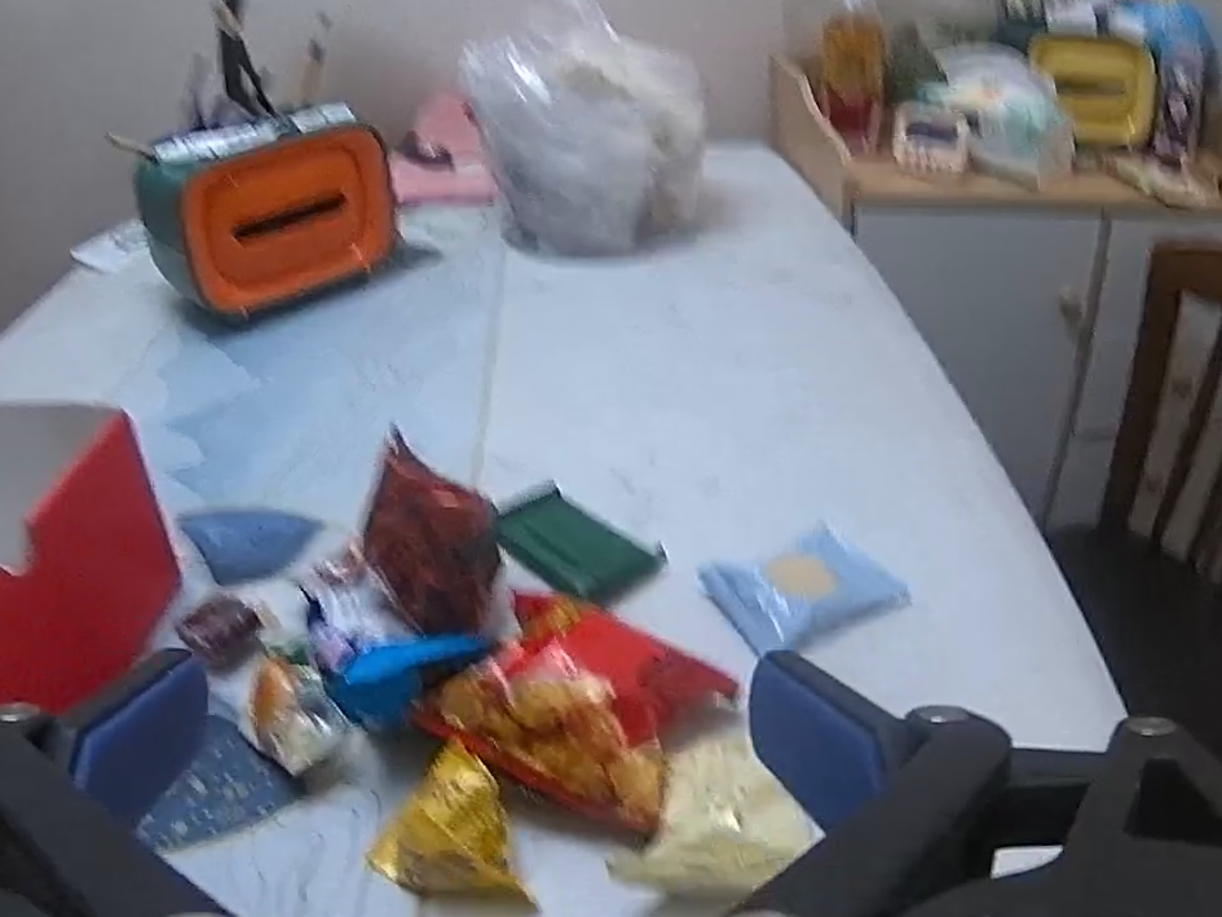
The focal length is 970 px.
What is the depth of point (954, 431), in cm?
53.7
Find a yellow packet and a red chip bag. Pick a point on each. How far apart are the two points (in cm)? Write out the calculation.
Yellow packet: at (450, 837), depth ≈ 31.2 cm
Red chip bag: at (572, 709), depth ≈ 32.7 cm
Difference in the image plane ≈ 6.0 cm
Depth difference = 32.7 - 31.2 = 1.5 cm
Distance = √(difference in the image plane² + depth difference²) = √(6.0² + 1.5²) = 6.2 cm
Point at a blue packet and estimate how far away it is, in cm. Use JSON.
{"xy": [816, 586], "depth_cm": 42.1}
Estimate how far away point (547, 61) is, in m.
0.78
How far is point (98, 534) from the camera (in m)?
0.41
